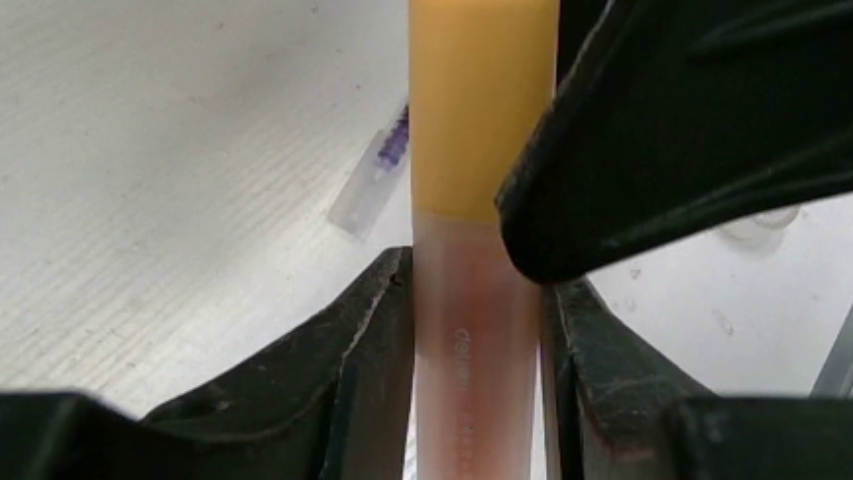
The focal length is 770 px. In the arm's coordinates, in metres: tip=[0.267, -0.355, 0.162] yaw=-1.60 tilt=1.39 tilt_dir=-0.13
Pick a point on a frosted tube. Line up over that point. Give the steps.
Frosted tube: at (464, 294)
Spot straight below the gripper: (480, 269)
Offset right in the image ≈ -0.010 m
Offset up in the image ≈ -0.011 m
Image right, in the arm's axes = (cos(yaw), sin(yaw)) = (cos(-1.60), sin(-1.60)) = (-0.029, -1.000)
Image up, in the arm's axes = (-sin(yaw), cos(yaw)) = (1.000, -0.029)
Move = offset right × image right + offset up × image up = -0.010 × (-0.029, -1.000) + (-0.011) × (1.000, -0.029) = (-0.011, 0.010) m
Target = tip + move = (0.267, -0.355) + (-0.011, 0.010) = (0.256, -0.345) m
Length of the move = √((-0.011)² + 0.010²) = 0.015 m
Lined up already (within 0.02 m)? 0.015 < 0.02, so yes
